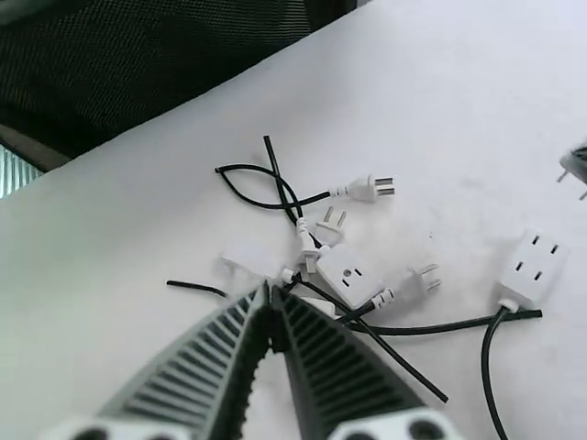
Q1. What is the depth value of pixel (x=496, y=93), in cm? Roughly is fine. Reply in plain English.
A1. Pixel (x=496, y=93) sits 33 centimeters from the camera.

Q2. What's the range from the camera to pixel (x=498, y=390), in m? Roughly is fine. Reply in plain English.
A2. Pixel (x=498, y=390) sits 0.25 meters from the camera.

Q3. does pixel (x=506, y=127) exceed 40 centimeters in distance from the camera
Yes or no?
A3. No.

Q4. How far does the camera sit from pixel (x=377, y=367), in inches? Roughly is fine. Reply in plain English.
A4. Looking through the camera, pixel (x=377, y=367) is about 4 inches away.

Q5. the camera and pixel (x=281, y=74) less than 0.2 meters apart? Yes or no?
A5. No.

